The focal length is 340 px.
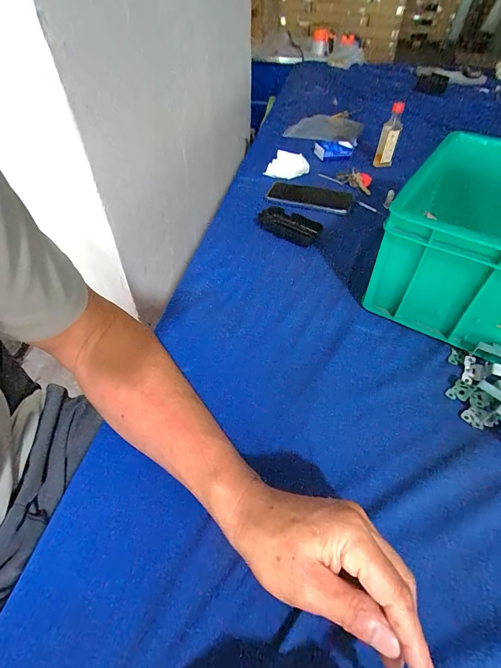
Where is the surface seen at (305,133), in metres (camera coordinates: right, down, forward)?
(0.141, -0.518, 0.874)

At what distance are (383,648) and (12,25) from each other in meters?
0.84

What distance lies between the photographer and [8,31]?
1.694 feet

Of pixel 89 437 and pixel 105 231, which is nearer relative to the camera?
pixel 89 437

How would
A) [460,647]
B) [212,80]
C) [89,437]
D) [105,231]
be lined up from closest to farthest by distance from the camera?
[460,647]
[89,437]
[105,231]
[212,80]

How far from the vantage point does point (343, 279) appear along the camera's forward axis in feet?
1.67

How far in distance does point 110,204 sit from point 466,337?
2.539ft

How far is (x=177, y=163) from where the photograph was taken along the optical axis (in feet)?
3.38

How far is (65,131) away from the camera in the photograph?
61.3cm

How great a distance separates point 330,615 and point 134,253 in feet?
2.95

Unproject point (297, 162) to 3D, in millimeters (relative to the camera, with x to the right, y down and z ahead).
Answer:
(99, -361, 713)

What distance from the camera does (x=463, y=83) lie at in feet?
3.37

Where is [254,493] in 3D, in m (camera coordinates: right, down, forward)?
(0.003, 0.118, 0.250)

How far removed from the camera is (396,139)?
2.371 ft

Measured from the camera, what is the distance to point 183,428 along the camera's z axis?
28.3cm

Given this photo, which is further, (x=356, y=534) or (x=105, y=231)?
(x=105, y=231)

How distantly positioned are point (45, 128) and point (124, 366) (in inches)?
22.15

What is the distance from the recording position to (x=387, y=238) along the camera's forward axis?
1.231 feet

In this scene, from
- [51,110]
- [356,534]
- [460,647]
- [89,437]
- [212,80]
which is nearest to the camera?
[356,534]

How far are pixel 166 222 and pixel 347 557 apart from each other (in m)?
0.95

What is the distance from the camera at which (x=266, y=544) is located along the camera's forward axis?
223 millimetres

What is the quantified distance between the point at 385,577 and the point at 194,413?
0.18 metres

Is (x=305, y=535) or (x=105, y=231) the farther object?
(x=105, y=231)
